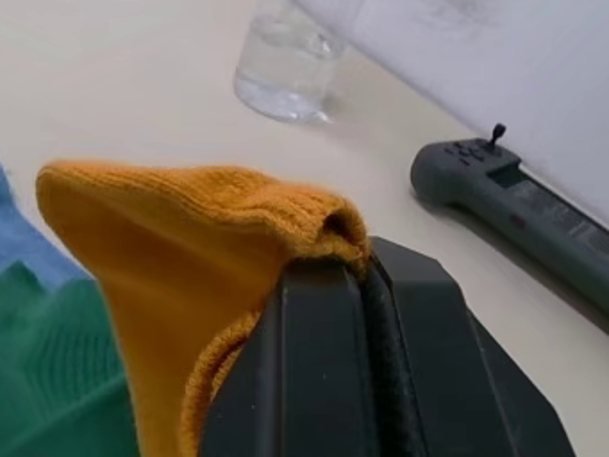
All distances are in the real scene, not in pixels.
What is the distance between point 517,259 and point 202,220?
41.7 centimetres

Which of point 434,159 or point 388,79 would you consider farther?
point 388,79

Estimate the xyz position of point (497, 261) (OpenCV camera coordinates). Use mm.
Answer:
(129, 22, 470)

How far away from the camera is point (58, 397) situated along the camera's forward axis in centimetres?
25.1

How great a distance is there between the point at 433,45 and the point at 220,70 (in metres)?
0.208

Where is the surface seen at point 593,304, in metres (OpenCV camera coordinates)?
(0.194, 0.051, 0.471)

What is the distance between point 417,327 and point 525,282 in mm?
416

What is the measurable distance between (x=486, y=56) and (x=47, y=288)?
1.436ft

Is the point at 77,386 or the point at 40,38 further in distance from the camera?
the point at 40,38

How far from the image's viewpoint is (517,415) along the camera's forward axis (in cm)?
6.5

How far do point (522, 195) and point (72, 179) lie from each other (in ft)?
1.346

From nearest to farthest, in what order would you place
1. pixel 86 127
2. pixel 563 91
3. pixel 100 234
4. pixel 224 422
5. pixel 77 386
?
pixel 224 422
pixel 100 234
pixel 77 386
pixel 86 127
pixel 563 91

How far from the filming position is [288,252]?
0.086 m

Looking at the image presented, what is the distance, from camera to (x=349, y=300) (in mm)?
73

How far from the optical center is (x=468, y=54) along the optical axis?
607mm

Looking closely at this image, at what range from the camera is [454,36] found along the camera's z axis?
2.005ft

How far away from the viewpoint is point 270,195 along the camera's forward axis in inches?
3.63

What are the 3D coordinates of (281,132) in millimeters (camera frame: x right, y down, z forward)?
(-17, -68, 495)

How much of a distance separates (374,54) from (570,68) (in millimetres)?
187

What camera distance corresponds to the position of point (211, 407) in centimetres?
6.5

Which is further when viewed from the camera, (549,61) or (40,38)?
(549,61)

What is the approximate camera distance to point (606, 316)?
466 millimetres

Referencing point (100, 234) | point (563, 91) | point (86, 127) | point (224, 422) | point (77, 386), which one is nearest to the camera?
point (224, 422)
